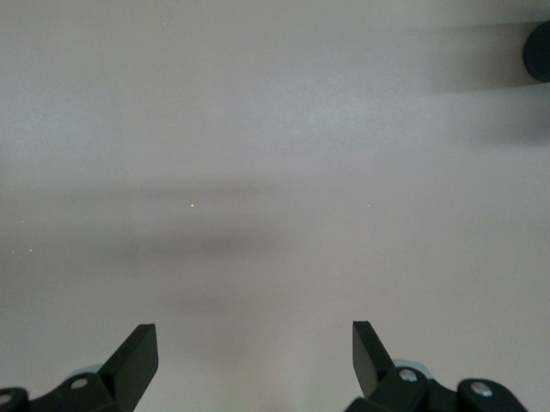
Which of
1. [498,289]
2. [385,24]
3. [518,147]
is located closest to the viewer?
[385,24]

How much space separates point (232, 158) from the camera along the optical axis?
57.3 centimetres

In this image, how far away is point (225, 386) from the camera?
66.3 centimetres

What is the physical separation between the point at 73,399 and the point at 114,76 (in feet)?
1.864

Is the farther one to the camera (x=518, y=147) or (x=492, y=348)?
(x=492, y=348)

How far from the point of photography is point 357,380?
657 millimetres

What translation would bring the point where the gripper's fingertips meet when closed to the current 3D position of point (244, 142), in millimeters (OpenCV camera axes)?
(-45, -170, 404)

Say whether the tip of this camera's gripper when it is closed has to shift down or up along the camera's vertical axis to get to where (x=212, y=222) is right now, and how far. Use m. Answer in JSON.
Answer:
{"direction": "up", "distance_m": 0.032}

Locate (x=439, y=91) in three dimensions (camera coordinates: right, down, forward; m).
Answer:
(0.269, -0.193, 0.548)

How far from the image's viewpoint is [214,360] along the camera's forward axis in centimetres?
65.1

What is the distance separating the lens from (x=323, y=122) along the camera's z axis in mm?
559

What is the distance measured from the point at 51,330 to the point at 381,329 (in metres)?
0.639

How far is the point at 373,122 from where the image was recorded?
55.9 cm

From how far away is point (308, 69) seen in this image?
1.783 ft

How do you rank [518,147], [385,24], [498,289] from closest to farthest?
[385,24], [518,147], [498,289]

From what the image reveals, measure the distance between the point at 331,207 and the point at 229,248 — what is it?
19.7 centimetres

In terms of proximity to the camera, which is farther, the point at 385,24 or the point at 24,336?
the point at 24,336

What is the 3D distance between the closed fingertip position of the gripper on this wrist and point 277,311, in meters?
0.485

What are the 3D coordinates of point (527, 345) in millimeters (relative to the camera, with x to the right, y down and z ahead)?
(483, 267, 637)

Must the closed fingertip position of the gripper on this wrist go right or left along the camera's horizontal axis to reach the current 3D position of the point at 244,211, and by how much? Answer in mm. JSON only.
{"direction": "left", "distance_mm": 47}

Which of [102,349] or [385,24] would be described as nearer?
[385,24]

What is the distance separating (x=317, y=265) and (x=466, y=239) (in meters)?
0.273

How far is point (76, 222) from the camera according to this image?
598 millimetres

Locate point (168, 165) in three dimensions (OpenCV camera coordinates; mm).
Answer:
(-188, -73, 576)

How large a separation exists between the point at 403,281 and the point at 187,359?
0.443 metres

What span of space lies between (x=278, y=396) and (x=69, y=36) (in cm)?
75.5

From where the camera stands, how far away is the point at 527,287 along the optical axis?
61.4 cm
